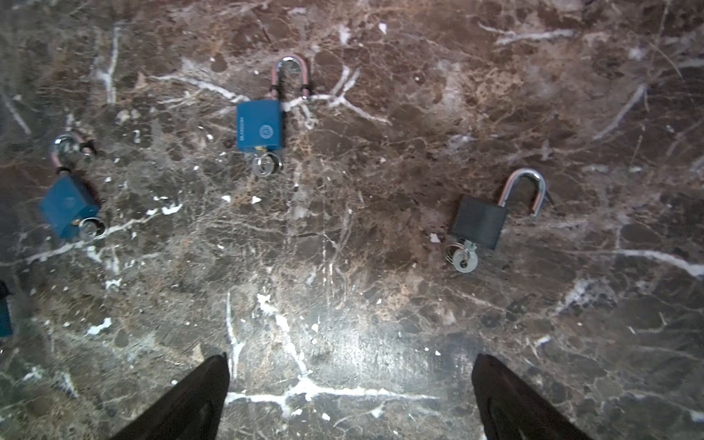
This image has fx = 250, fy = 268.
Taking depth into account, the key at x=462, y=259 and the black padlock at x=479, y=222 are 26 millimeters apart.
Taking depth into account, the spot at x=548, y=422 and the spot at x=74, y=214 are 354 millimeters apart.
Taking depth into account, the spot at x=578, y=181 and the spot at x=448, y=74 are 113 millimeters apart.
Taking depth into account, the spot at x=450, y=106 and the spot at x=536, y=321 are 154 millimeters apart.
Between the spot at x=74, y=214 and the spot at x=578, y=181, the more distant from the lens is the spot at x=74, y=214.
